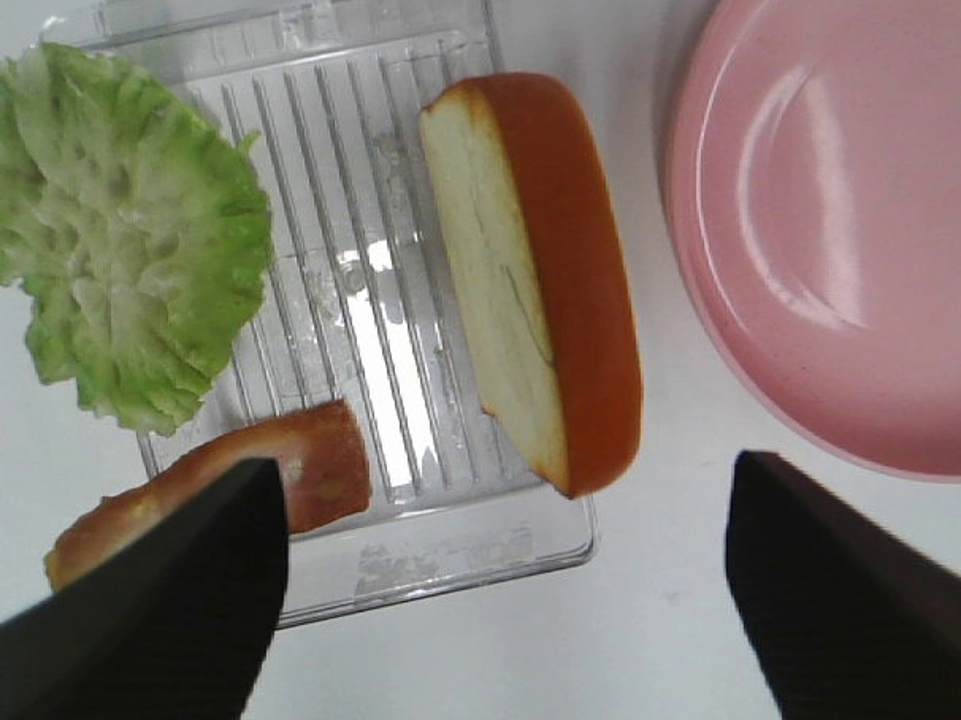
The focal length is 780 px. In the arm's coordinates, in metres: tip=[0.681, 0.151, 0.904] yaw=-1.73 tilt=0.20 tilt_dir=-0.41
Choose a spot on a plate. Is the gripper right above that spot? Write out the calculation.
Plate: at (841, 164)
Where the gripper would land: (474, 332)
Offset right in the image ~ 0.134 m
Offset up in the image ~ 0.058 m
Image right, in the arm's axes = (cos(yaw), sin(yaw)) = (cos(-1.73), sin(-1.73)) = (-0.159, -0.987)
Image up, in the arm's axes = (-sin(yaw), cos(yaw)) = (0.987, -0.159)
Move = offset right * image right + offset up * image up = 0.134 * (-0.159, -0.987) + 0.058 * (0.987, -0.159) = (0.036, -0.141) m
Target = tip + move = (0.681, 0.151) + (0.036, -0.141) = (0.717, 0.010) m
Length of the move = sqrt(0.036**2 + (-0.141)**2) = 0.146 m
Lined up (within 0.02 m)? 0.146 >= 0.02, so no
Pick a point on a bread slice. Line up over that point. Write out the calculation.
Bread slice: at (568, 332)
Where the gripper would land: (474, 332)
Offset right in the image ~ 0.015 m
Offset up in the image ~ 0.023 m
Image right, in the arm's axes = (cos(yaw), sin(yaw)) = (cos(-1.73), sin(-1.73)) = (-0.159, -0.987)
Image up, in the arm's axes = (-sin(yaw), cos(yaw)) = (0.987, -0.159)
Move = offset right * image right + offset up * image up = 0.015 * (-0.159, -0.987) + 0.023 * (0.987, -0.159) = (0.020, -0.018) m
Target = tip + move = (0.681, 0.151) + (0.020, -0.018) = (0.701, 0.133) m
Length of the move = sqrt(0.020**2 + (-0.018)**2) = 0.027 m
Lined up before the move (within 0.02 m)? 0.027 >= 0.02, so no
